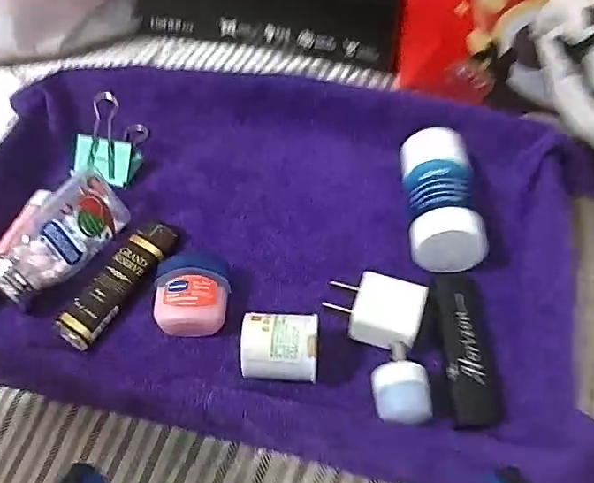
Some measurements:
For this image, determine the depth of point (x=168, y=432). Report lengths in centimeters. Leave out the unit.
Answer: 22.7
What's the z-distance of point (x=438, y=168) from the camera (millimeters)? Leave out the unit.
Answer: 274
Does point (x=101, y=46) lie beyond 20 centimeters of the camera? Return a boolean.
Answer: True
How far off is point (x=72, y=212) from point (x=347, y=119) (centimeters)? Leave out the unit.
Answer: 16.8
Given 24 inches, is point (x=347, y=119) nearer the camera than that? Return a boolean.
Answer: True
